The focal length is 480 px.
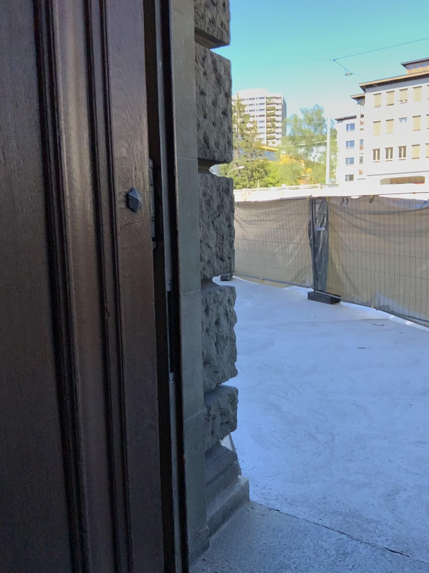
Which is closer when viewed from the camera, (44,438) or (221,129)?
(44,438)

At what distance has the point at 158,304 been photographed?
4.65 ft

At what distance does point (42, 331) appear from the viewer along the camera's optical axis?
3.46 ft

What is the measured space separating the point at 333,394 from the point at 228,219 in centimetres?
247

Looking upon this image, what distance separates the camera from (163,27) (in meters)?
1.32

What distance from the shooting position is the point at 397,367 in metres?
4.89

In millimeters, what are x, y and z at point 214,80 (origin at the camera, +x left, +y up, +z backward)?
(4, 868, -2043)

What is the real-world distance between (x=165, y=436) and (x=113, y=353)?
1.33 ft

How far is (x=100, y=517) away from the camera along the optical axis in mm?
1233

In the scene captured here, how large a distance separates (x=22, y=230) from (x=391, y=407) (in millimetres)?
3489

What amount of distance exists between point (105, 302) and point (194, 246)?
29.8 inches

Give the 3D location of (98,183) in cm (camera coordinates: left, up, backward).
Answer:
(29, 25, -117)

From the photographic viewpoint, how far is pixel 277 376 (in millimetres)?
4688

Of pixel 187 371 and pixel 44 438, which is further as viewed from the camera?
pixel 187 371

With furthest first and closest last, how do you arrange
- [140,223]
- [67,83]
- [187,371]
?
[187,371], [140,223], [67,83]

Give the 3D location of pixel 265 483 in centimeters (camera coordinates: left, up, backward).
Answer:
(-27, -107, -260)

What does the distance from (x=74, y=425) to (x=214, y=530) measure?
136cm

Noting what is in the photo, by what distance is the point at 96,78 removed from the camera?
3.75 feet

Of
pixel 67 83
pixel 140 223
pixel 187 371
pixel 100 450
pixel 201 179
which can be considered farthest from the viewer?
pixel 201 179

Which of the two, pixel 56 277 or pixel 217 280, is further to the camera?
pixel 217 280

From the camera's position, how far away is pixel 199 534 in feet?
6.60

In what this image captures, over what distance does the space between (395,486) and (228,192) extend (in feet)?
5.93

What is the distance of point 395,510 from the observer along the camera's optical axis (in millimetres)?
2359
